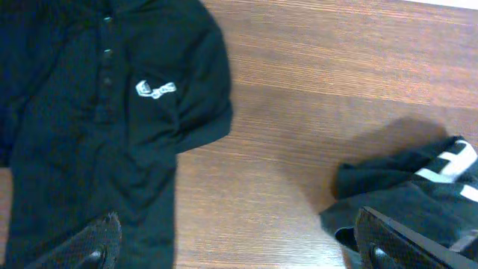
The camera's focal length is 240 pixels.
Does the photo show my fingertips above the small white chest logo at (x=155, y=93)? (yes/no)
no
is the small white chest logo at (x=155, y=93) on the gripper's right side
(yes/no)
no
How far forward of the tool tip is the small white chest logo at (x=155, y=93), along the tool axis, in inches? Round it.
9
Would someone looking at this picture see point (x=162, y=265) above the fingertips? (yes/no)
no
